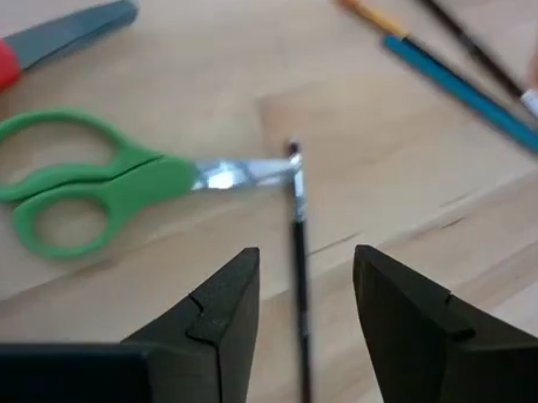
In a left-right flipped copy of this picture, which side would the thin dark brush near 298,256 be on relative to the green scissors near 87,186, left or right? left
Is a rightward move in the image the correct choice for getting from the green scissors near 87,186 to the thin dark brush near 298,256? yes
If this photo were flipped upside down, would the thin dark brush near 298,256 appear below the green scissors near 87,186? no
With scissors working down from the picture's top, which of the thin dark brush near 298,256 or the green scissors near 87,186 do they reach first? the green scissors
